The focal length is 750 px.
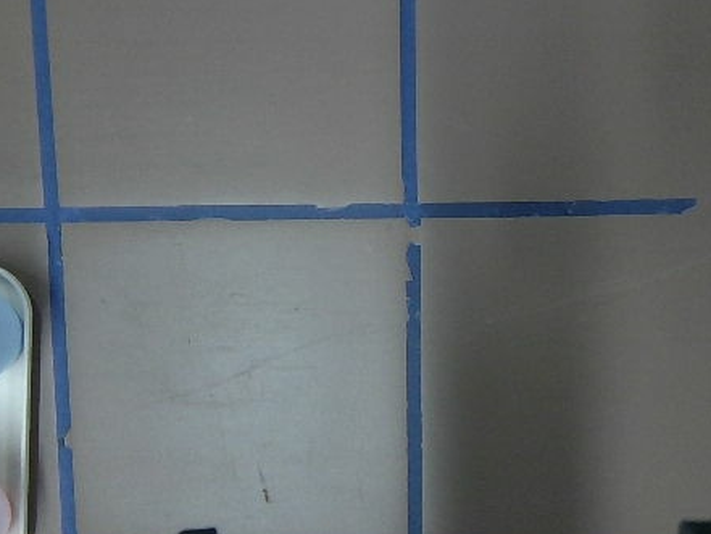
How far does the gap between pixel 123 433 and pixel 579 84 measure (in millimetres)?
387

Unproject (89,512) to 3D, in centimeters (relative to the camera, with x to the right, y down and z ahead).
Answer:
(-18.6, 17.2, 53.0)

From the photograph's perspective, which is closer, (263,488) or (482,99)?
(482,99)

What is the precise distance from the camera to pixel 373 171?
49.4cm

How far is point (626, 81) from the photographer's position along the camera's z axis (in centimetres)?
47.7

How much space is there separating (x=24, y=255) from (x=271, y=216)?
0.170 metres

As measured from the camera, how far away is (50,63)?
0.501 metres

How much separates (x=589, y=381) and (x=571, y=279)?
7.0 cm

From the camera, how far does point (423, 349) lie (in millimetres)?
504

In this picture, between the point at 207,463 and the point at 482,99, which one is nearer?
the point at 482,99

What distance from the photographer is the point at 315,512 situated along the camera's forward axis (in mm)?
520

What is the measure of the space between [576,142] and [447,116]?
86 mm

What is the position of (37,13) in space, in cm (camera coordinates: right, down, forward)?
(-20.7, -16.5, 49.8)

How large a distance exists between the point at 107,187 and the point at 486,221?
0.253 m

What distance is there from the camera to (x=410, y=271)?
0.499m

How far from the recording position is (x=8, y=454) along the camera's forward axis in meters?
0.526

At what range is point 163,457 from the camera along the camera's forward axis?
523 millimetres

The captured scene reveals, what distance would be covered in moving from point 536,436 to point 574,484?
43 mm

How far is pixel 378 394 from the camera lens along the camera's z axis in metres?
0.509

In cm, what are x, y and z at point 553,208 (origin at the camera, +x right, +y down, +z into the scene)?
(13.1, -3.8, 48.8)
